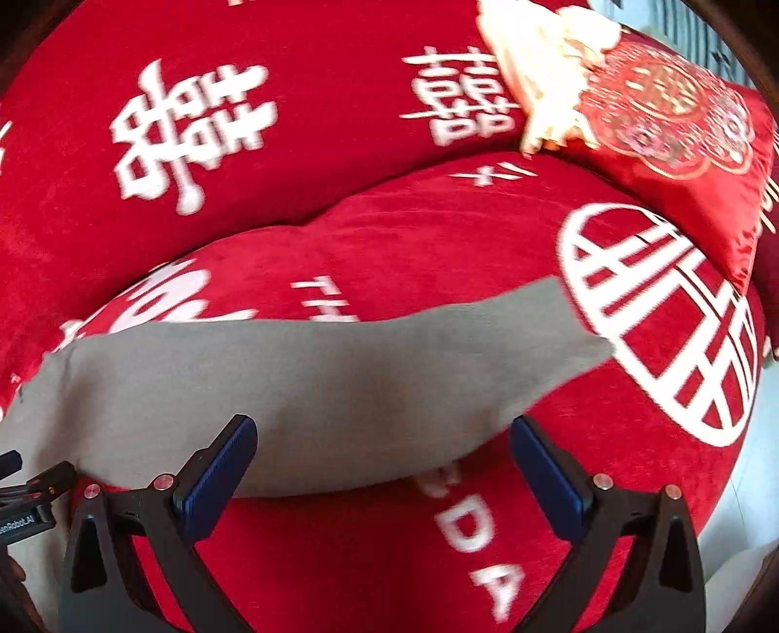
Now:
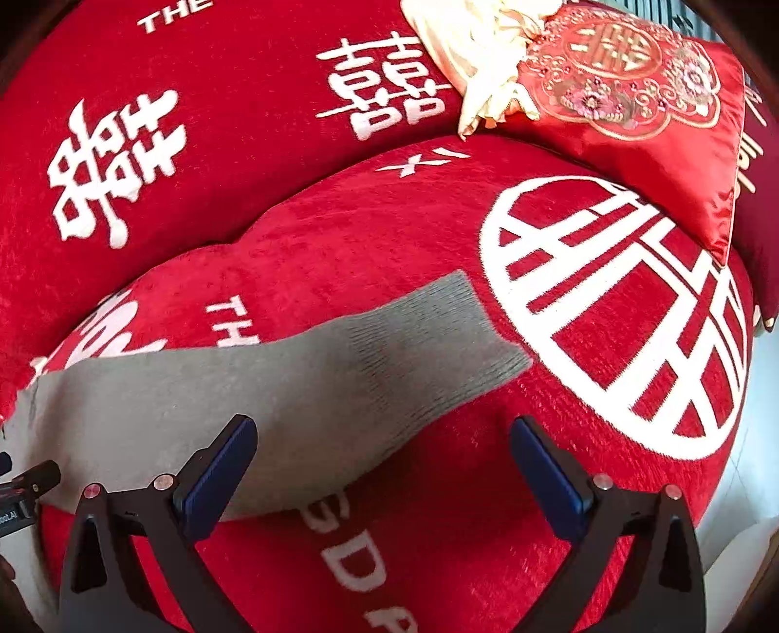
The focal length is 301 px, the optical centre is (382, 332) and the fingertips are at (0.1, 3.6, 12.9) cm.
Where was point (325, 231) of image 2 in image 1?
[417, 225]
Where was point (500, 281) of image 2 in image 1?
[580, 288]
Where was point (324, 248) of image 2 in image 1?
[420, 241]
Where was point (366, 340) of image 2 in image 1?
[475, 326]
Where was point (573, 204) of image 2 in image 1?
[627, 231]
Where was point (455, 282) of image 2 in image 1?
[550, 285]
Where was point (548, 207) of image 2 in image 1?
[609, 231]
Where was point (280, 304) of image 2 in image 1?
[377, 287]
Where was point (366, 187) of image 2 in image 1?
[449, 191]
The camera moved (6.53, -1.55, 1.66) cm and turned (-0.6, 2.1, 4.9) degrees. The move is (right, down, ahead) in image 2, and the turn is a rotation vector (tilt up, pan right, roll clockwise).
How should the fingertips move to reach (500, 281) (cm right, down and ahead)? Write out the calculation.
Same point in image 1: (580, 288)
Lens distortion: too large to triangulate
Depth by eye ≈ 18.8 cm
Right of the camera ≈ 7.9 cm
Down from the camera ≈ -3.4 cm
Offset = (right, down, depth) - fingertips = (7.9, -3.4, 18.8) - (0.1, 3.6, 12.9) = (7.8, -7.0, 5.9) cm
Between the fingers? no
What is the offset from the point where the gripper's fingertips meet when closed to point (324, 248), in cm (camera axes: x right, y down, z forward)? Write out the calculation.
Same point in image 1: (420, 241)
Lens distortion: small
With the camera's turn undone = (420, 241) rotated by (0.6, -2.1, -4.9) degrees = (401, 235)
Parallax in x = 401 - 324 = 77 px
Pixels from centre = 401 - 382 = 19 px
Depth = (focal length · move right - pixels from centre · move ahead) / parallax = (301 · 6.53 - 19 · 1.66) / 77 = (1965.53 - 31.54) / 77 = 1933.99 / 77 = 25.1 cm
Right of the camera ≈ -5.1 cm
Down from the camera ≈ -7.4 cm
Offset = (right, down, depth) - fingertips = (-5.1, -7.4, 25.1) - (0.1, 3.6, 12.9) = (-5.2, -11.0, 12.2) cm
Between the fingers? no
